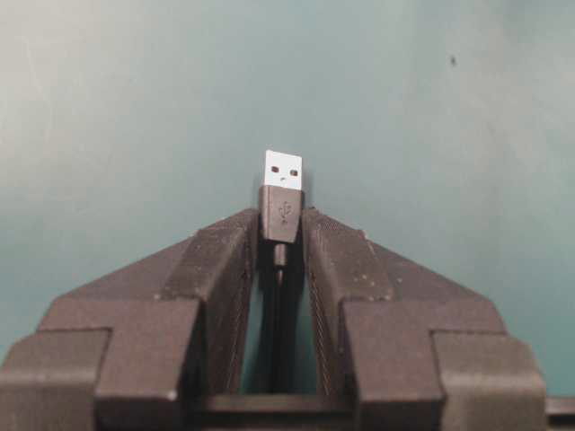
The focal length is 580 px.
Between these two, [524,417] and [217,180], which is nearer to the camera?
[524,417]

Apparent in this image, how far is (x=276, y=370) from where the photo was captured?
0.527 feet

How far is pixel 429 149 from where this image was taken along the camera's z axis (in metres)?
0.166

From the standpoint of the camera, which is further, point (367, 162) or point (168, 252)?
point (367, 162)

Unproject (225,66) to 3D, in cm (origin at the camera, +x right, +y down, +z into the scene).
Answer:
(-1.7, -4.6, 17.1)

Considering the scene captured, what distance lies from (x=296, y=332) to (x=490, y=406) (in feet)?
0.324

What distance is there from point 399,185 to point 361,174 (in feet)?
0.035

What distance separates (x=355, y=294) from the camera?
0.293 feet

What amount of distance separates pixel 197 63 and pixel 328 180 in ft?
0.167

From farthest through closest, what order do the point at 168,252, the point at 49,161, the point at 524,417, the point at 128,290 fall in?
the point at 49,161 > the point at 168,252 > the point at 128,290 > the point at 524,417

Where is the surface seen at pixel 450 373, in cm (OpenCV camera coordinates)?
(2.0, 1.8, 7.1)

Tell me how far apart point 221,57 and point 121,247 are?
0.207 feet

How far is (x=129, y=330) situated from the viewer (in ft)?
0.255

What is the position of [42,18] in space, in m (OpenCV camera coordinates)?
(-0.069, -0.059, 0.167)

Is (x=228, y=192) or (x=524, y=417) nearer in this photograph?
(x=524, y=417)

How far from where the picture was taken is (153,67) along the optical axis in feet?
0.540

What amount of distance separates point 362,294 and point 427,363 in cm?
1.8

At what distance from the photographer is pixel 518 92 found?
176 mm

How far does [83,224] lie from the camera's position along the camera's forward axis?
0.152 meters

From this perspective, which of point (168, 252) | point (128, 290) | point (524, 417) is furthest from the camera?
point (168, 252)

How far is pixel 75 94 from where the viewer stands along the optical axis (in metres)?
0.162

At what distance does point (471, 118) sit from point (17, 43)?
131mm

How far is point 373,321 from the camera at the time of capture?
0.081m
